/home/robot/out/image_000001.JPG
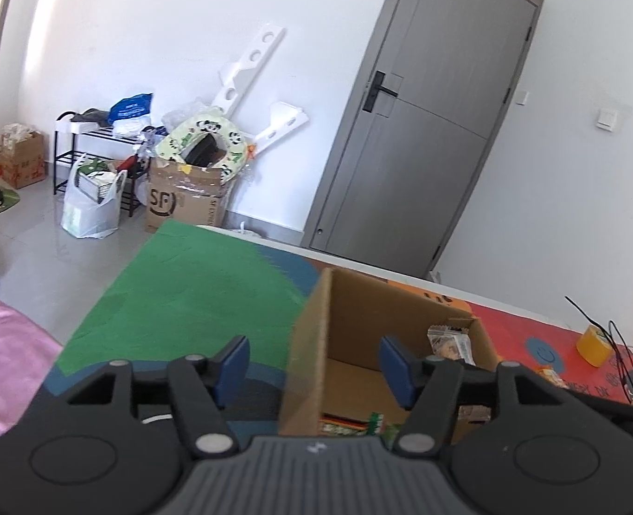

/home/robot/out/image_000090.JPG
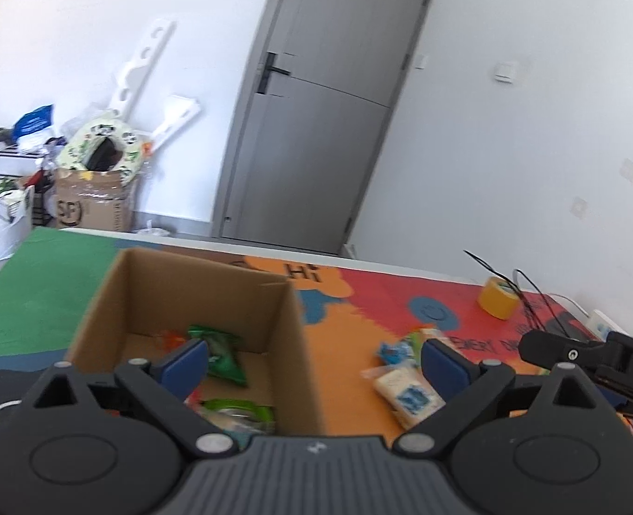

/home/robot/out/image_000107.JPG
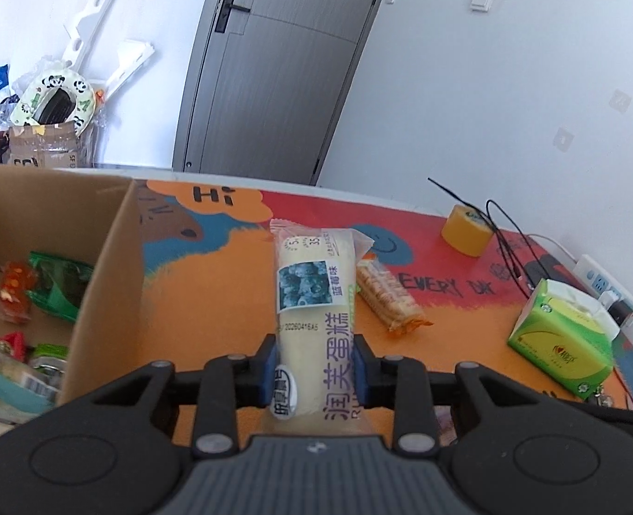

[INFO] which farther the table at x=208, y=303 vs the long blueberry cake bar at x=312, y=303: the table
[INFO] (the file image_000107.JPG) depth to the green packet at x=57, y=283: 0.2 metres
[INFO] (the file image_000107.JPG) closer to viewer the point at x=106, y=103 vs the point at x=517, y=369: the point at x=517, y=369
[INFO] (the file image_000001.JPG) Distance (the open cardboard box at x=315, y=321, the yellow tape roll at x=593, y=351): 0.6 metres
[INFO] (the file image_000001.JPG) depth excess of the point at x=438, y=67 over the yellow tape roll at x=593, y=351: 1.1 metres
